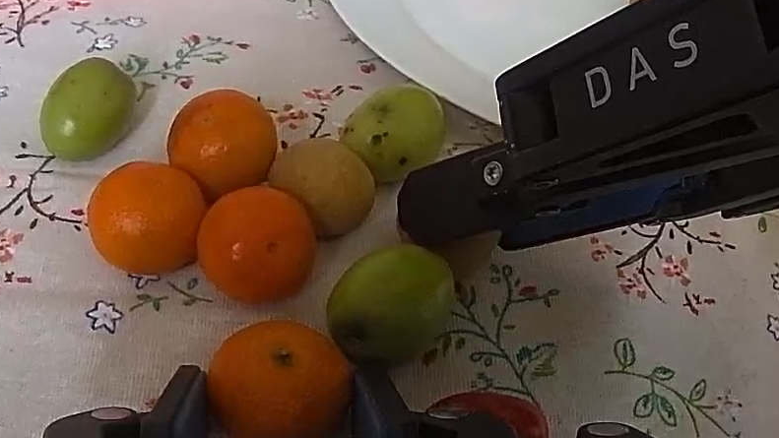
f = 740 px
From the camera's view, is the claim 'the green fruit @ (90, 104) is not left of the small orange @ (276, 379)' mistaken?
yes
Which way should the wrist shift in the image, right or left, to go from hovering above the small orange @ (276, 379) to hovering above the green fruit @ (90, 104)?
left
